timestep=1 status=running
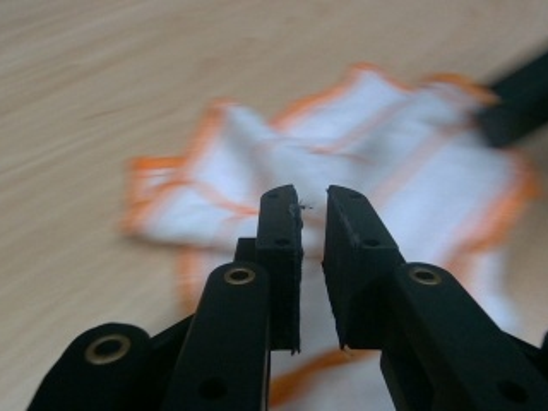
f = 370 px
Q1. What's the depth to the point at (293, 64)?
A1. about 0.271 m

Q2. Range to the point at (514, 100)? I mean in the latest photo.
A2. about 0.147 m

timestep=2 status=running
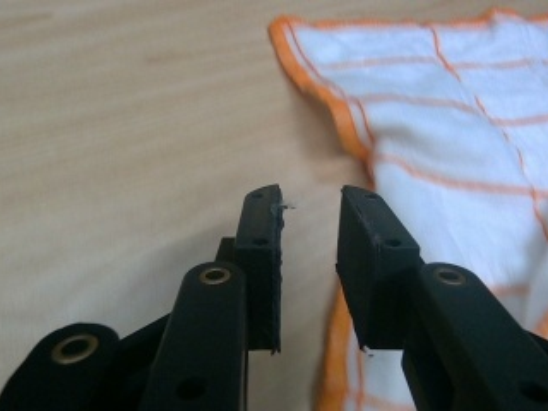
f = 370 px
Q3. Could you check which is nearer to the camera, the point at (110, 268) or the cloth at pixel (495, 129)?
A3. the point at (110, 268)

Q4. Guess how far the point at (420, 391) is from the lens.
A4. about 0.068 m

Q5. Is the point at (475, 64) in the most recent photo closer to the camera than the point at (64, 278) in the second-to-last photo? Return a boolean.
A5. false

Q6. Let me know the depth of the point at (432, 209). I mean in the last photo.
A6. about 0.157 m

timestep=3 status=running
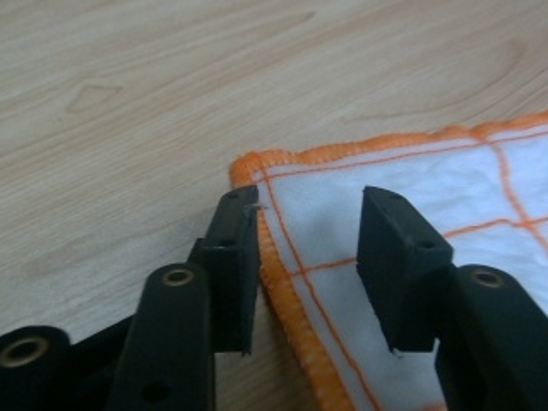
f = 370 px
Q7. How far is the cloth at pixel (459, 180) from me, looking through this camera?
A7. about 0.133 m

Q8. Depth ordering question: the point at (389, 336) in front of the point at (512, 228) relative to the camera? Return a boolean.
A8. true

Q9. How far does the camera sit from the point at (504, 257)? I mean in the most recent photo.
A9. about 0.119 m

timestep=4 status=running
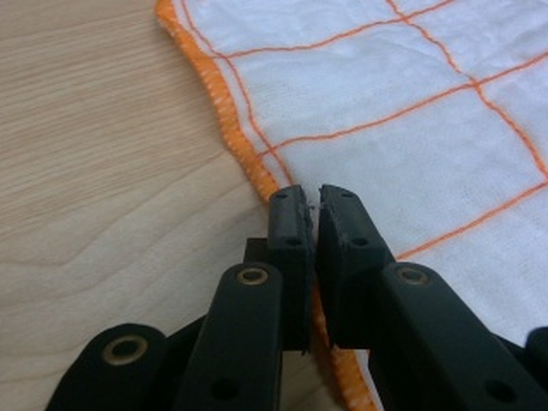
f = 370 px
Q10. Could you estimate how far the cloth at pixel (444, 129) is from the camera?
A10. about 0.132 m

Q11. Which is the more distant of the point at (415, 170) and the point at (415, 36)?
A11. the point at (415, 36)

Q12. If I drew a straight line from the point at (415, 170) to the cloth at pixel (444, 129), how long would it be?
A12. about 0.021 m

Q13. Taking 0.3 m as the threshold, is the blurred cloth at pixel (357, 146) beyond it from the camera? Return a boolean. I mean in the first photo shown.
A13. false

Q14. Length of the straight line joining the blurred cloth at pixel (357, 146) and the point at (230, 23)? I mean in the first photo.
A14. about 0.168 m

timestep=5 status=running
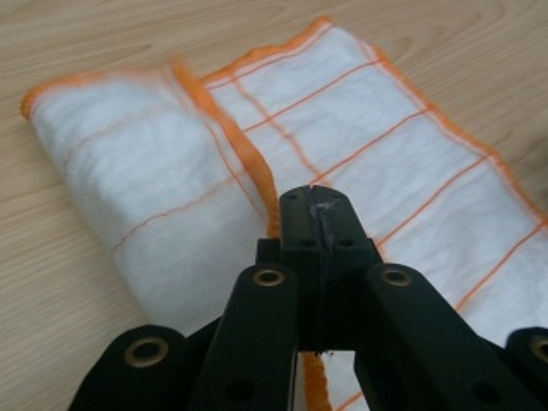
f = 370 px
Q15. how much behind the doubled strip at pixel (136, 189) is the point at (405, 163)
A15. about 0.044 m

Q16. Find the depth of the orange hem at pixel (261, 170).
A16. about 0.176 m

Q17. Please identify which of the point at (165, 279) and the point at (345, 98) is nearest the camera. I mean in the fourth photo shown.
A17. the point at (165, 279)

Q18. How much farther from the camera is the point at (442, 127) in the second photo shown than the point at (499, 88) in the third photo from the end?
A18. 0.028 m

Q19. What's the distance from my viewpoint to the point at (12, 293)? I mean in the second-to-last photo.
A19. about 0.106 m

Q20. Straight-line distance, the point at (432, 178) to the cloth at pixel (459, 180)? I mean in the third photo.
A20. about 0.010 m

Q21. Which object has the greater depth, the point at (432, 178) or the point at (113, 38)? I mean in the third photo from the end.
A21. the point at (113, 38)

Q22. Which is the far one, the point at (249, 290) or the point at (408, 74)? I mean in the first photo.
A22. the point at (408, 74)

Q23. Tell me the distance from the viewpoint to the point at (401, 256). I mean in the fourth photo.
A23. about 0.112 m

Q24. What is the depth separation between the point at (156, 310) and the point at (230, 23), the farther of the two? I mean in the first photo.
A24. about 0.147 m

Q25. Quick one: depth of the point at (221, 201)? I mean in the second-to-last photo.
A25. about 0.119 m

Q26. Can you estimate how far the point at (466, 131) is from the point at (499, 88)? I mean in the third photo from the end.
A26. about 0.030 m

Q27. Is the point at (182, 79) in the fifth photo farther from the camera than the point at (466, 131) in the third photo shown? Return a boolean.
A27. true

